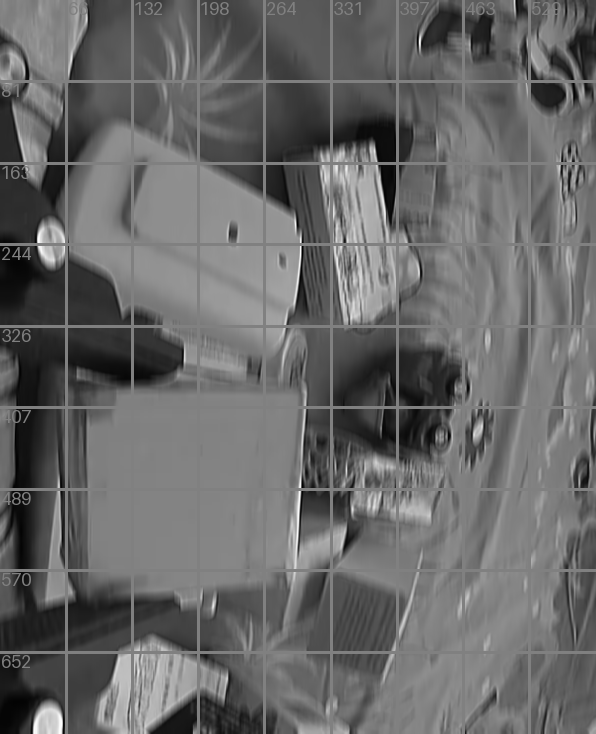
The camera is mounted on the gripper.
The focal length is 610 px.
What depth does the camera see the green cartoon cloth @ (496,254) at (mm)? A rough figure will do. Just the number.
343
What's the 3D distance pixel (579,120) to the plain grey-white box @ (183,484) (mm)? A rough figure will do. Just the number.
385
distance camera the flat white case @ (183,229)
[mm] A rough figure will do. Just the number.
185
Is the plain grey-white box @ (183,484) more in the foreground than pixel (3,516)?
Yes
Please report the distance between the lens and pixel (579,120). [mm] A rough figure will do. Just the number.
365
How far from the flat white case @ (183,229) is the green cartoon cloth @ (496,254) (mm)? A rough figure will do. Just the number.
219
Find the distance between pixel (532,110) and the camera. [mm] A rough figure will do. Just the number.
326
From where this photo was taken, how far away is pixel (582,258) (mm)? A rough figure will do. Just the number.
415
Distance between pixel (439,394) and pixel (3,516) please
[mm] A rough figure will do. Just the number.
200
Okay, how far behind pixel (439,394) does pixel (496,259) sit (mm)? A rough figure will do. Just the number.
56
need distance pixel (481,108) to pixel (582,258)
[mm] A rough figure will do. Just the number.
162
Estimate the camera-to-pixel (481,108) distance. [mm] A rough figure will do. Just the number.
311
